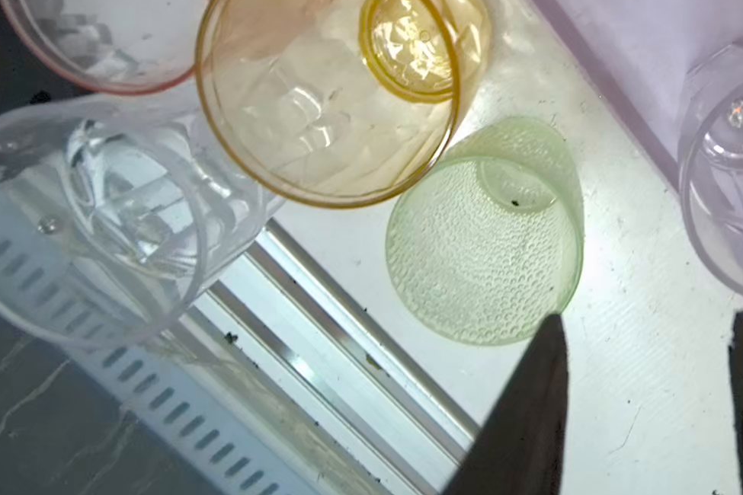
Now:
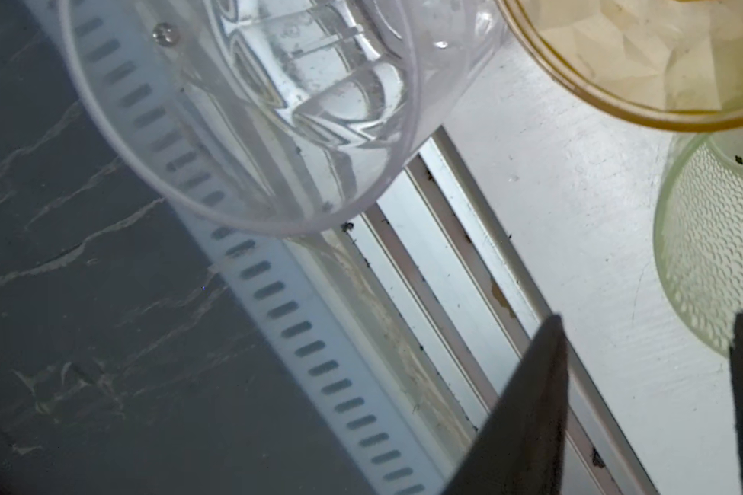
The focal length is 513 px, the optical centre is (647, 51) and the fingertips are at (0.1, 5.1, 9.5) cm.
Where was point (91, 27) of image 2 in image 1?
out of view
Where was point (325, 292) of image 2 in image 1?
[223, 399]
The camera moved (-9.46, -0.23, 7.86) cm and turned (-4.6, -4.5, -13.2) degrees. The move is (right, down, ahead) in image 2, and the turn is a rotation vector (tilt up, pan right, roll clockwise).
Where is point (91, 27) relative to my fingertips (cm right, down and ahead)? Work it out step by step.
Match in image 1: out of view, so can't triangulate
Estimated depth ≈ 20.8 cm
Right of the camera = (x − centre x) × depth ÷ focal length = (91 − 647) × 20.8 ÷ 513 = -22.5 cm
Down from the camera = (y − centre y) × depth ÷ focal length = (27 − 51) × 20.8 ÷ 513 = -1.0 cm
Offset = (right, down, depth) − fingertips = (-22.5, -1.0, 20.8) − (0.1, 5.1, 9.5) = (-22.6, -6.1, 11.3) cm
If I closed now, would that point be between the fingertips? no
